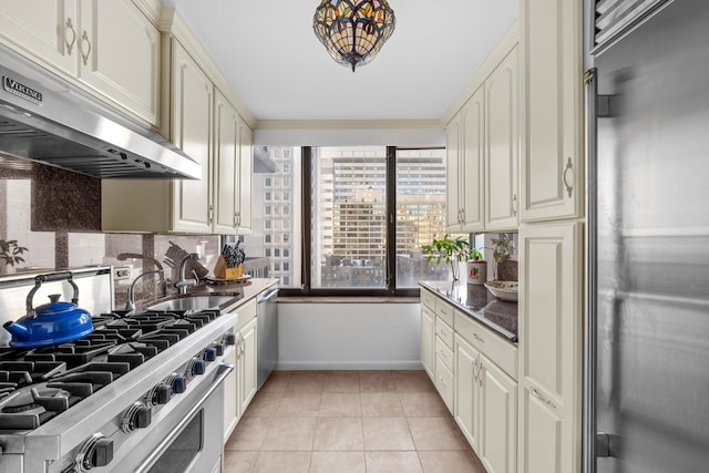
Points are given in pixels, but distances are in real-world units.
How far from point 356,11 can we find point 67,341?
60.9 inches

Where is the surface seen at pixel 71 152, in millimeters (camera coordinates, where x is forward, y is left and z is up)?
(1377, 1038, 309)

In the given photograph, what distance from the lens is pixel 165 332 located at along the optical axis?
1406 millimetres

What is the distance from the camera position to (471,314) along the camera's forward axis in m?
2.05

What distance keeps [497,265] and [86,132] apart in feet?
9.22

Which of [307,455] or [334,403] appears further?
[334,403]

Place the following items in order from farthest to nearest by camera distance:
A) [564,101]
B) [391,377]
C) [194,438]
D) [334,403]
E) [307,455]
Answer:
[391,377], [334,403], [307,455], [194,438], [564,101]

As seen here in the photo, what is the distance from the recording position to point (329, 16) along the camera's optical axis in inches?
58.4

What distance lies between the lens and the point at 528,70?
55.2 inches

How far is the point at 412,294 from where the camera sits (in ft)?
12.8

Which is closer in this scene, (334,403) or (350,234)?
(334,403)

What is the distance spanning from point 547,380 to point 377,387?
7.31 feet

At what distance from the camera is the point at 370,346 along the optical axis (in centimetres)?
372

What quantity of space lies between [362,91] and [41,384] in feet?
8.54

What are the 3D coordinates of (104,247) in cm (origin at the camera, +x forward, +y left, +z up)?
(195, 129, -6)

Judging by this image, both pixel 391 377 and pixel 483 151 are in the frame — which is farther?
pixel 391 377

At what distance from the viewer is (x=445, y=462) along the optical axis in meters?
2.20

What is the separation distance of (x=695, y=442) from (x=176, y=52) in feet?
8.07

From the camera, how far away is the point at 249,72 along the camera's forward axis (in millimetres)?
2623

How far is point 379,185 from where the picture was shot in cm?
393

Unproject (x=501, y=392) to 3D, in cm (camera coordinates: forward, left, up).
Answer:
(170, -67, -71)

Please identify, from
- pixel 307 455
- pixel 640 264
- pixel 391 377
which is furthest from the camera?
pixel 391 377

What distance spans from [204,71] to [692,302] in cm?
259
